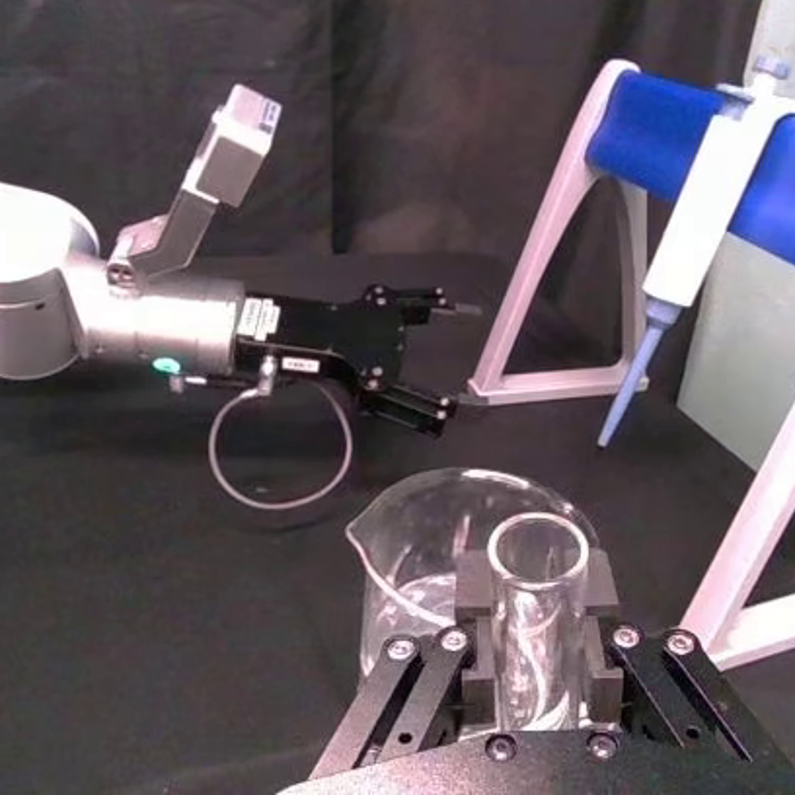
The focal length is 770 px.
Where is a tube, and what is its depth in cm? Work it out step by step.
Location: (538, 550)
Edge pixels: (493, 621), (581, 621)
Size in pixels = 581 - 493 = 88 px
Physical size ≈ 1.6 cm
Distance from the camera = focal length * physical size / size in pixels = 770 * 1.6 / 88 = 14.0 cm
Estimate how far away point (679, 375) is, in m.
1.075
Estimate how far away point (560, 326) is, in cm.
79.3
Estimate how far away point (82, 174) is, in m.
0.773
